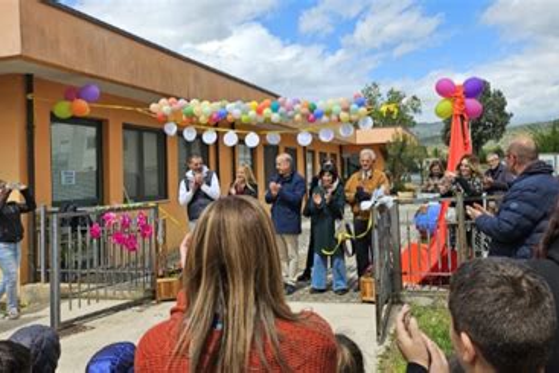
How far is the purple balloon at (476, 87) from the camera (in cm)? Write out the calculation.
Endpoints: (463, 86), (486, 86)
Physical size ≈ 29.7 cm
Size in the image = 486 − 463 = 23 px
Focal length ≈ 620 px
Depth = focal length × physical size / size in the image = 620 × 29.7 / 23 = 800.6 cm
